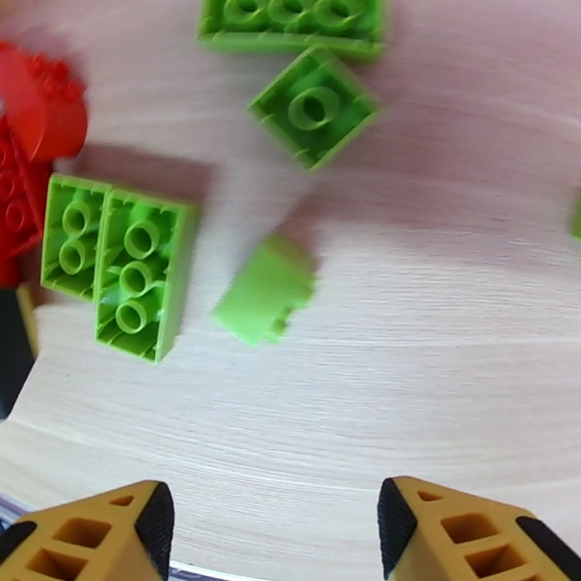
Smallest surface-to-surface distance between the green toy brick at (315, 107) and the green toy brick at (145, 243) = 3.8 cm
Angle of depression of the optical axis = 72°
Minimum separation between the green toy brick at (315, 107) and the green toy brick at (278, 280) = 2.7 cm
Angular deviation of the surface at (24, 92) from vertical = 89°
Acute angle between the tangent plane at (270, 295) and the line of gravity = 89°
